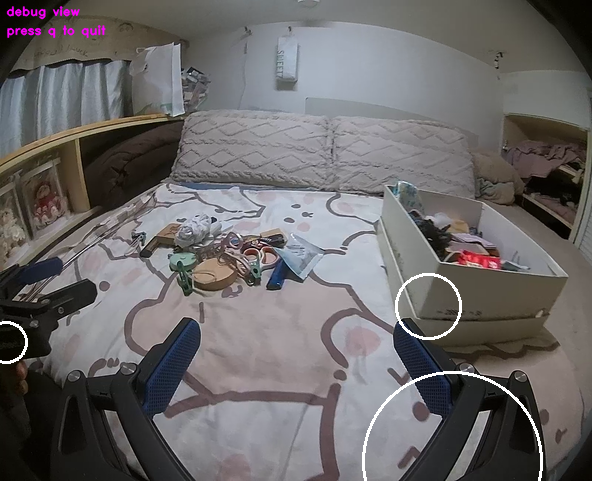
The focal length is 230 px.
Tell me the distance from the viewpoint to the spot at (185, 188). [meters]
Its depth is about 0.653 m.
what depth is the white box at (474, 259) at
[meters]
0.241 m or so.
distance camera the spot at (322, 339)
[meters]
The depth is 0.241 m.
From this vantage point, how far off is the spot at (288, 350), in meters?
Maybe 0.227 m.
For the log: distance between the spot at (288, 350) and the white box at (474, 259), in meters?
Estimated: 0.266 m.
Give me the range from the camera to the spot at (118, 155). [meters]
0.522 m or so.
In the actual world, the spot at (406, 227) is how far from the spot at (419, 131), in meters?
Straight line: 0.819 m.
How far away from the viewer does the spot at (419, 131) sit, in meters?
It's 0.795 m away.
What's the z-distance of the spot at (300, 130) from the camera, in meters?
Somewhere near 0.833 m.
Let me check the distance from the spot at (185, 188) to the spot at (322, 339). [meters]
It's about 0.648 m.
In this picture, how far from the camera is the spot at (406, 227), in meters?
That's 0.282 m.
